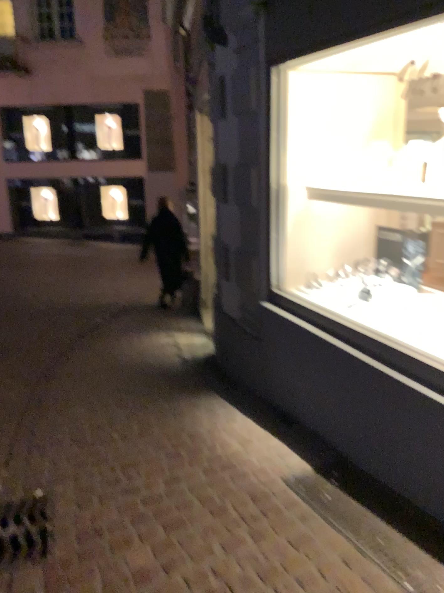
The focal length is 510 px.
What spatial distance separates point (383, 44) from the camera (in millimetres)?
2483

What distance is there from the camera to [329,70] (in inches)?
110

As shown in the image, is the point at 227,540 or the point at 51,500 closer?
the point at 227,540

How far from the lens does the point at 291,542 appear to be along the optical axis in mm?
1817

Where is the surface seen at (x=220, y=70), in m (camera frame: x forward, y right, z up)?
(3.18, -0.01, 1.43)

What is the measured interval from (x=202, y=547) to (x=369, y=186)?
210 centimetres

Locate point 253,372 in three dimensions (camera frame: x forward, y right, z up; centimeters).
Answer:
(324, 20, -49)

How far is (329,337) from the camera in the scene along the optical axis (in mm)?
2482

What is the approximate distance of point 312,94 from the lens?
9.60ft

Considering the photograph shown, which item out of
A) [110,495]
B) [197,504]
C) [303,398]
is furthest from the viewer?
[303,398]

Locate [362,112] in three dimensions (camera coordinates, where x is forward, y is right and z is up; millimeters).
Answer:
(3067, 854, 1114)

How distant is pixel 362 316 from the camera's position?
248 cm

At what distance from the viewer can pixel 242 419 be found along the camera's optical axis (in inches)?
114

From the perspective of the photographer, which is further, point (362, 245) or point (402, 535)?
point (362, 245)

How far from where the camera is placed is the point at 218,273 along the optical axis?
3.61m

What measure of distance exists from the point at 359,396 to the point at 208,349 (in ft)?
7.33

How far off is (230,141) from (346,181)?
758 millimetres

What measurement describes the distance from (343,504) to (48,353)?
3.02 m

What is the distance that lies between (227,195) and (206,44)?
43.8 inches

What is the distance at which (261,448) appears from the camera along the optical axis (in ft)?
8.36

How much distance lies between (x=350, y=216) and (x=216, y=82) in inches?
48.5

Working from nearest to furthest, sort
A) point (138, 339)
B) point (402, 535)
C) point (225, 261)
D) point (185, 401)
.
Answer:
point (402, 535) → point (185, 401) → point (225, 261) → point (138, 339)
